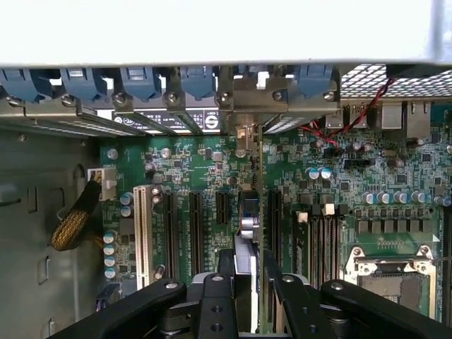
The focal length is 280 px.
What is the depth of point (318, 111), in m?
0.111
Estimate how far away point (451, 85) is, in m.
0.148
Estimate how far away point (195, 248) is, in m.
0.218
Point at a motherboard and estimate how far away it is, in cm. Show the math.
Pixel: (355, 206)
Edge pixels: (104, 221), (444, 221)
Apparent size = 444 - 104 = 340 px
Physical size: about 27.5 cm
Distance = focal length * physical size / apparent size = 280 * 27.5 / 340 = 22.6 cm
